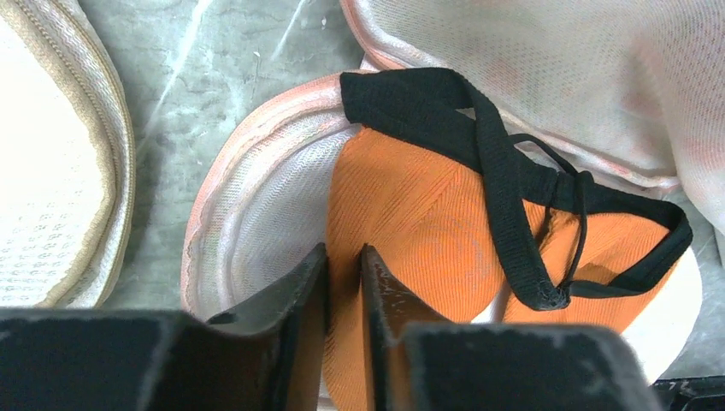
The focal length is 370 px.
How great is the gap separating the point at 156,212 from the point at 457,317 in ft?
0.491

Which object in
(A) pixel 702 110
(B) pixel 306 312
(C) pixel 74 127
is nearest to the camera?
(B) pixel 306 312

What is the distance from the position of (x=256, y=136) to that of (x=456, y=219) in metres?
0.093

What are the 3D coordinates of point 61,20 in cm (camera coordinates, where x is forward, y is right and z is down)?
(10.6, -8.7, -5.4)

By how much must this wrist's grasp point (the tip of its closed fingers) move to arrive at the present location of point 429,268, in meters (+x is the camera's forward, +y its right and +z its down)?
(0.025, 0.038, 0.011)

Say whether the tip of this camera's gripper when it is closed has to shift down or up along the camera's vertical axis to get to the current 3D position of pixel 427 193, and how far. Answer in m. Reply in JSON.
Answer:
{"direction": "up", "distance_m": 0.023}

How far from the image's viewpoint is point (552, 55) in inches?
7.17

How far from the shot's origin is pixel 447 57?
168 millimetres

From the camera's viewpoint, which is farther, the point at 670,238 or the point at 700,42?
the point at 670,238

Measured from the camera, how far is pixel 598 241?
7.44 inches

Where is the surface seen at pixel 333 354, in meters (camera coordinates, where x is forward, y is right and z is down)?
(0.148, -0.011, 0.059)

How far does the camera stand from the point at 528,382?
0.101ft

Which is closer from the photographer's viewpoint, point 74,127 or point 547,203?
point 74,127

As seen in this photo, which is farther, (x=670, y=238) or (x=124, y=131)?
(x=670, y=238)

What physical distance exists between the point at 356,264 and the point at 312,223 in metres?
0.028

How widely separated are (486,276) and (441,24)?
0.391 ft

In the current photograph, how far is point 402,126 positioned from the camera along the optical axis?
5.44 inches

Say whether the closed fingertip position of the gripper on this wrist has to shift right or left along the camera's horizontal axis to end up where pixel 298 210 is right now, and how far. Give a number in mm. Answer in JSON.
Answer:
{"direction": "left", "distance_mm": 19}

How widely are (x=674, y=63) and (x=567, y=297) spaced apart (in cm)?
11.1

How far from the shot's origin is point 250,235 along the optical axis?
0.470 feet

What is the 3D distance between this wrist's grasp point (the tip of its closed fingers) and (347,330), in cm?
3.3

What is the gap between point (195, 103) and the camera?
144 millimetres

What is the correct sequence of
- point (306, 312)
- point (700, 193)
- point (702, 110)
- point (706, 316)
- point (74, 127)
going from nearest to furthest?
1. point (306, 312)
2. point (74, 127)
3. point (702, 110)
4. point (700, 193)
5. point (706, 316)

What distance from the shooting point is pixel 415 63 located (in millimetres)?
155

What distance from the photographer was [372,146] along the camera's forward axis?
5.43 inches

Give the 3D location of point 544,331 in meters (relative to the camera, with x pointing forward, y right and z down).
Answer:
(0.034, 0.017, 0.011)
